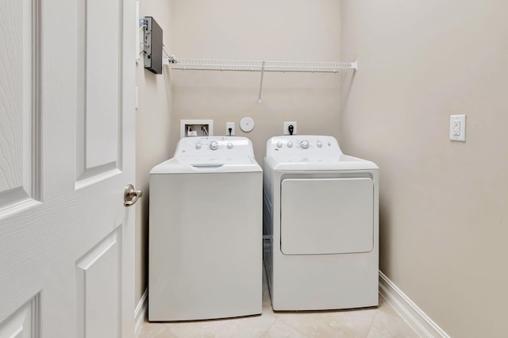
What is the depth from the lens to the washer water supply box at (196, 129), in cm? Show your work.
Opposite edges: (180, 128), (213, 128)
True size parallel to the image plane: about 27.3 cm
Apparent size = 213 - 180 = 33 px
Focal length: about 280 px
Distance from the camera = focal length * true size / apparent size = 280 * 27.3 / 33 = 231.6 cm
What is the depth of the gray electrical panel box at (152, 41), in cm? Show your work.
Opposite edges: (152, 17), (152, 72)
True size parallel to the image plane: about 31.2 cm
Apparent size = 72 - 17 = 55 px
Distance from the camera = focal length * true size / apparent size = 280 * 31.2 / 55 = 158.8 cm
